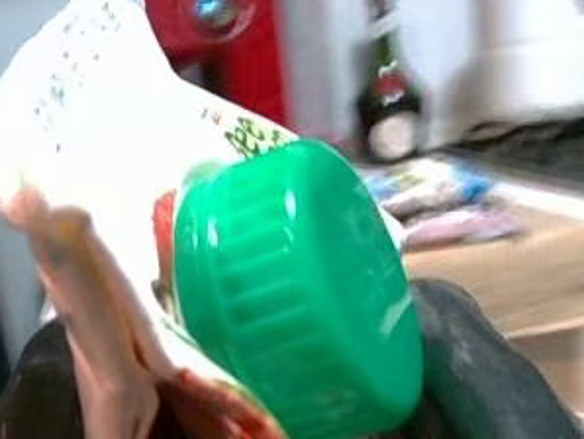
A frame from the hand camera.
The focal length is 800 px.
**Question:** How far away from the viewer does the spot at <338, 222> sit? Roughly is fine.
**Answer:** 7 centimetres

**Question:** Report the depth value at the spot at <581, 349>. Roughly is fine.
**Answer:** 64 centimetres

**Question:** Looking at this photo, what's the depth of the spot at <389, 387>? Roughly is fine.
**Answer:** 7 centimetres

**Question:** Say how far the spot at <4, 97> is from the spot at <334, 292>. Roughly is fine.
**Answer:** 3 centimetres

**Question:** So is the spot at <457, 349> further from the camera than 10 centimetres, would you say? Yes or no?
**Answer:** No

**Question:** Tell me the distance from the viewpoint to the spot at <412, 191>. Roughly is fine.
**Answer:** 63 centimetres

